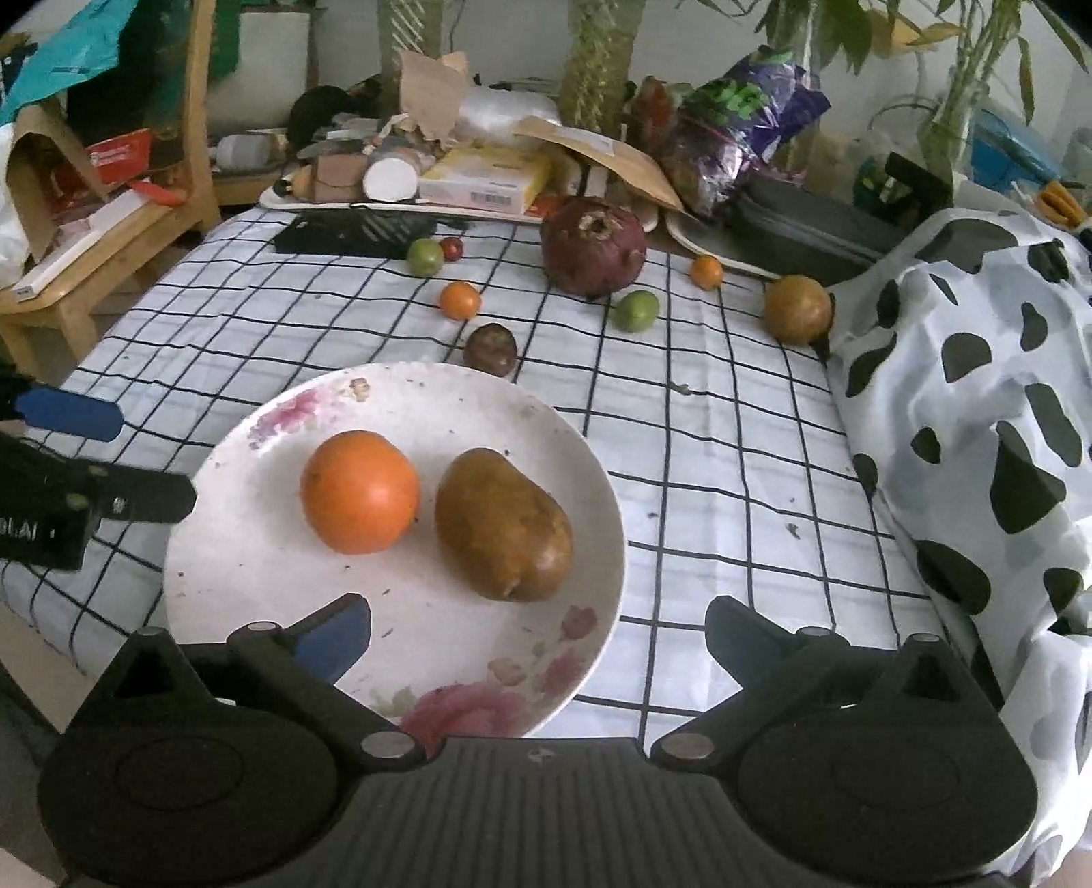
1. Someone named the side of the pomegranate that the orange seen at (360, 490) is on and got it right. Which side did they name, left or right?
Left
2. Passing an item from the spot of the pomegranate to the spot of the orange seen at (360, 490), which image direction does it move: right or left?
Left
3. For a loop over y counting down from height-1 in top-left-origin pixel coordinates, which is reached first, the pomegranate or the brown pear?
The brown pear
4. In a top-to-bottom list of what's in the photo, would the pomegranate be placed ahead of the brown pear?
Yes
